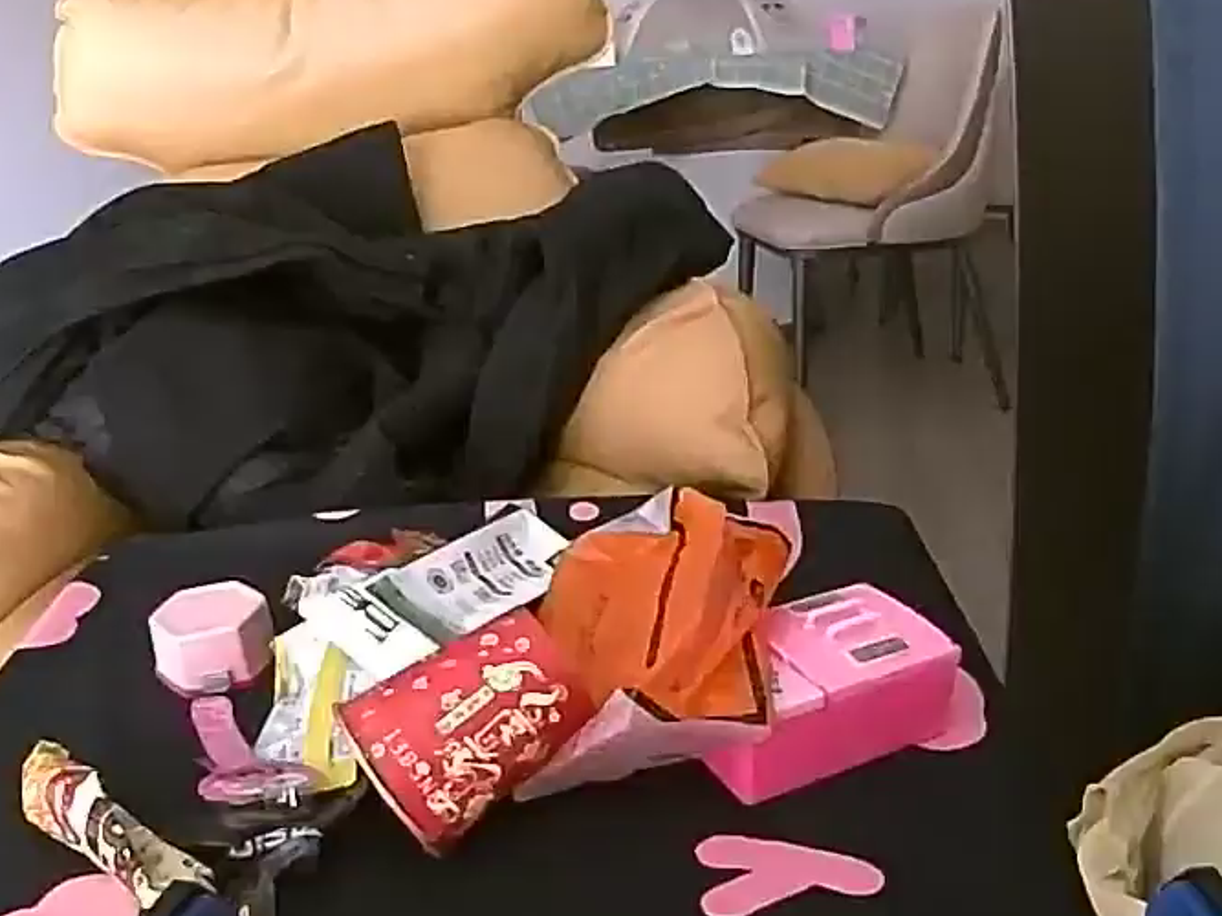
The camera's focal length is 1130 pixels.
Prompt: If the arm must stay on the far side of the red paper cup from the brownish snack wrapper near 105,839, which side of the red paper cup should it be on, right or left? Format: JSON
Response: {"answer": "right"}

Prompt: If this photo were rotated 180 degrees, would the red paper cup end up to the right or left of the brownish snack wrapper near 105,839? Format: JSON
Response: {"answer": "left"}

